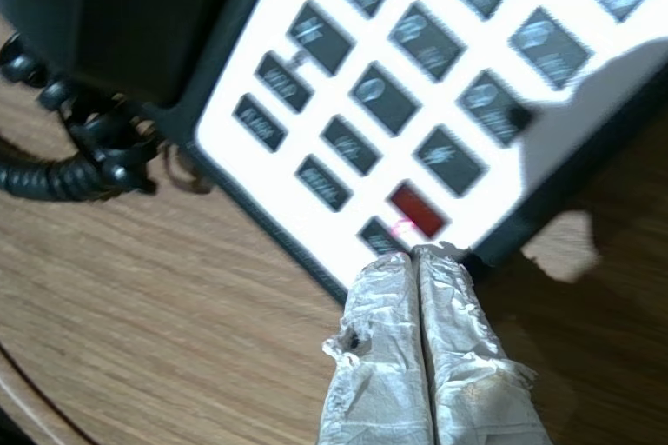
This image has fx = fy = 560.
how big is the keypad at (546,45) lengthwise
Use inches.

0.5 inches, roughly.

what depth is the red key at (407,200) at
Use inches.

Somewhere near 5.1 inches.

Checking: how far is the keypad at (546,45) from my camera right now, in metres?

I'd estimate 0.105 metres.

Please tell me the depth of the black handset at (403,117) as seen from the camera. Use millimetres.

I'd say 121 millimetres.

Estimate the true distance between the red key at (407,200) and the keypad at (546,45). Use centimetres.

About 4.2 centimetres, straight-line.

